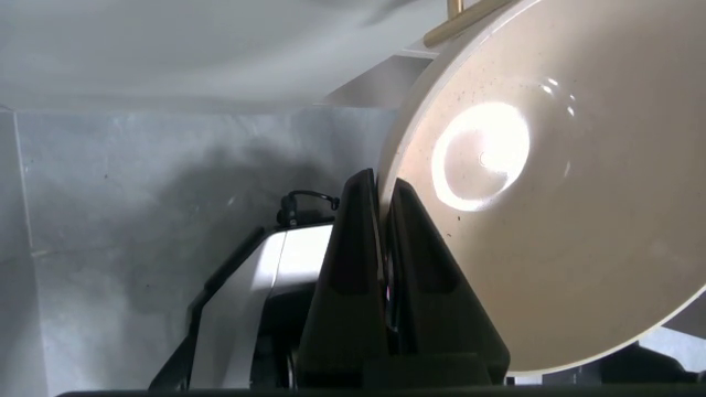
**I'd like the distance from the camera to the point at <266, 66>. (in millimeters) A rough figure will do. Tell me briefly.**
Maybe 276 millimeters.

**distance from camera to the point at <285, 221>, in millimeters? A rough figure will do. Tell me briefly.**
I'd say 560 millimeters.

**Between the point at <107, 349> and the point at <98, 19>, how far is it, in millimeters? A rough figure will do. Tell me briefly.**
Best guess: 676 millimeters.

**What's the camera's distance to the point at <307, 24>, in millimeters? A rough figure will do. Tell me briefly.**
Looks like 198 millimeters.

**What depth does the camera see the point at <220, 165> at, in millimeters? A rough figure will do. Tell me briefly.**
Approximately 699 millimeters.

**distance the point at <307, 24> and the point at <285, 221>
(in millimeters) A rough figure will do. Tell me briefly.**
That's roughly 391 millimeters.

